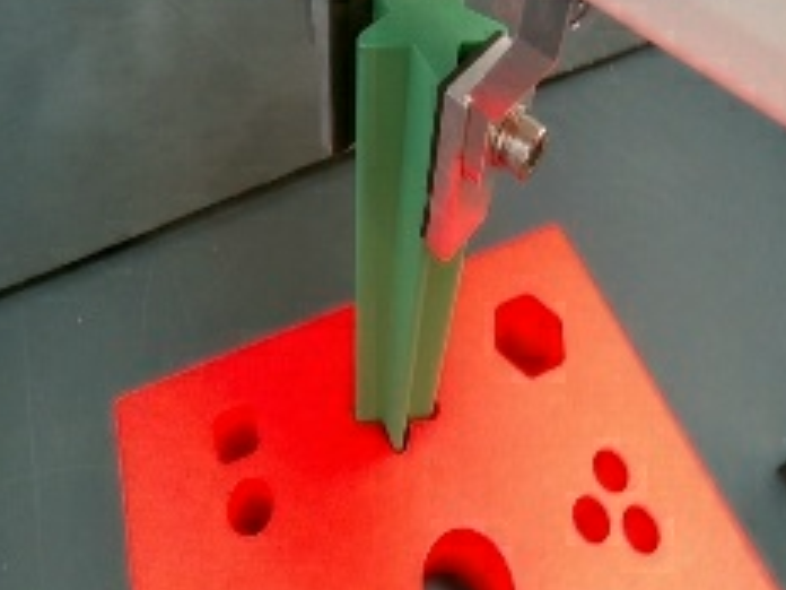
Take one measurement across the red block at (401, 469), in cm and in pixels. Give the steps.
Actual size ≈ 24.6 cm
Endpoints: (123, 469), (702, 469)
Apparent size = 702 − 123 = 579 px
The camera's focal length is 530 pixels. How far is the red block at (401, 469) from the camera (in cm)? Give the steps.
Depth = focal length × actual size ÷ apparent size = 530 × 24.6 ÷ 579 = 22.5 cm
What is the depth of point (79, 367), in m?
0.30
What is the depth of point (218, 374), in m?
0.24
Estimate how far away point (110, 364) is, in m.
0.30
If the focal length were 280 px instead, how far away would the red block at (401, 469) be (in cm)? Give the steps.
Depth = focal length × actual size ÷ apparent size = 280 × 24.6 ÷ 579 = 11.9 cm
